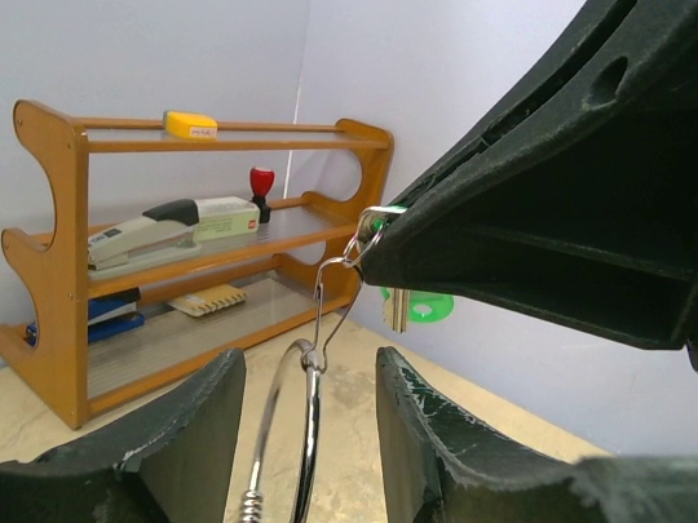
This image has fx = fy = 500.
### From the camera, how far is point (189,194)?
Around 74.5 cm.

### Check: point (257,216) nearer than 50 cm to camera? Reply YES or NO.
NO

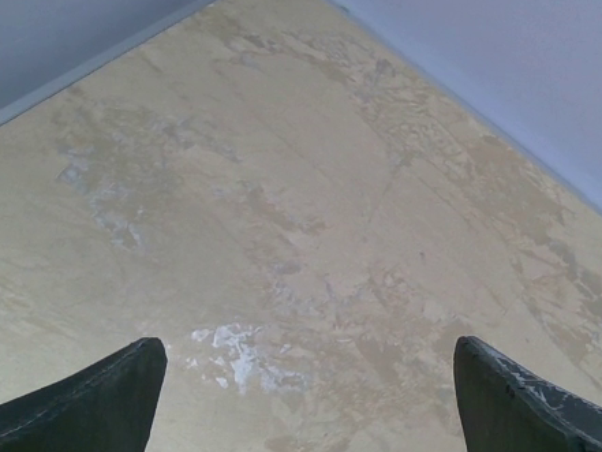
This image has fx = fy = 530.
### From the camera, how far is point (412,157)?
Around 47.2 cm.

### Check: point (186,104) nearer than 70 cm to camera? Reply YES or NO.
YES

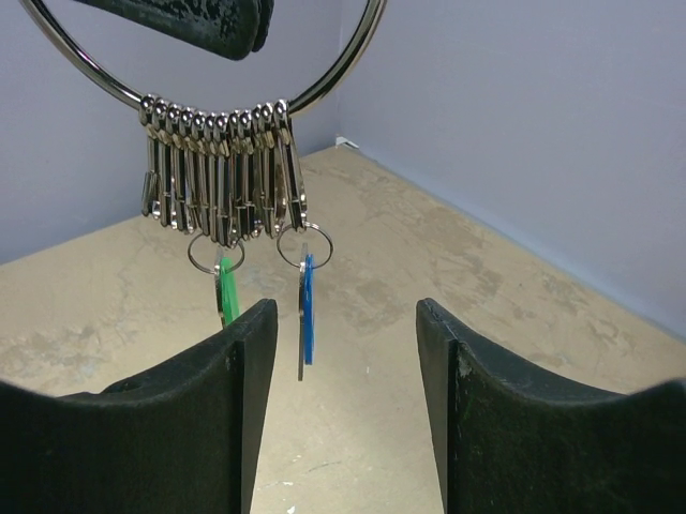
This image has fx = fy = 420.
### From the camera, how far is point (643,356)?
Around 49.6 cm.

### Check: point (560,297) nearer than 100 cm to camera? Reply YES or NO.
YES

